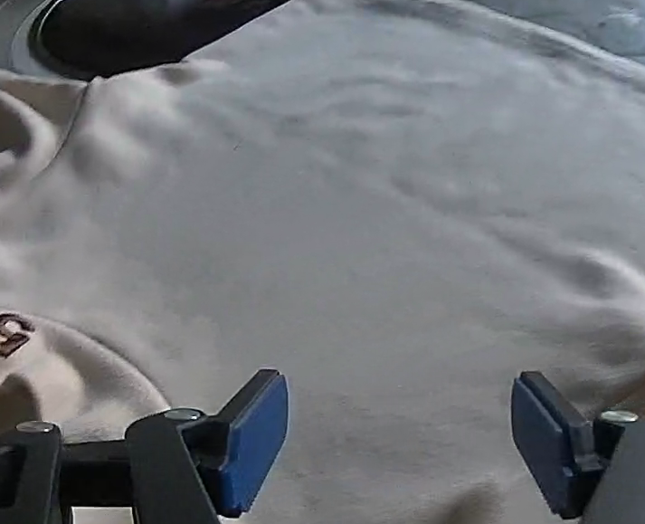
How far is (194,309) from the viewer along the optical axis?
21.9 cm

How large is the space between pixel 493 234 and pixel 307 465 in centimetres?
11.0

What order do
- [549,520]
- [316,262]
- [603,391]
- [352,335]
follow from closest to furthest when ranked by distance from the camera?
1. [549,520]
2. [603,391]
3. [352,335]
4. [316,262]

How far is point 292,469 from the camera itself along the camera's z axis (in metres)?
0.178

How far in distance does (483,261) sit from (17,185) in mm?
188

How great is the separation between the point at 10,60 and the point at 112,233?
215 millimetres

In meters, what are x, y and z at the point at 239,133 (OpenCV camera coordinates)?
(-0.037, -0.056, 0.290)

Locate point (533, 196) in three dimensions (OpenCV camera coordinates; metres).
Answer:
(0.081, -0.025, 0.252)

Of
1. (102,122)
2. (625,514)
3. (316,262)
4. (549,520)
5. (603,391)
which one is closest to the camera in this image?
(625,514)

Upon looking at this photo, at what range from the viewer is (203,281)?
228 millimetres

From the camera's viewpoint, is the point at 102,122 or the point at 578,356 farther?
the point at 102,122

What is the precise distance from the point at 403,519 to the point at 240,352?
0.240 ft

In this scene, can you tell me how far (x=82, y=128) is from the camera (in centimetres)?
28.3

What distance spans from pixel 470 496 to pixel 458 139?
163mm

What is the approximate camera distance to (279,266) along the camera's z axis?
232 mm

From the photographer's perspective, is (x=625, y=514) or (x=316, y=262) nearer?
(x=625, y=514)

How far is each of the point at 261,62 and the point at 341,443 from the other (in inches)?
8.83

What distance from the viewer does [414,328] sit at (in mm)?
209

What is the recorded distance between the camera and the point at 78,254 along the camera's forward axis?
0.237m

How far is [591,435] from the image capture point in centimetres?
9.6

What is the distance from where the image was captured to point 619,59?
0.332 metres

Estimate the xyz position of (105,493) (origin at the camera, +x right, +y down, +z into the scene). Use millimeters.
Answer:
(-33, 34, 92)

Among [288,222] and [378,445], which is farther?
[288,222]
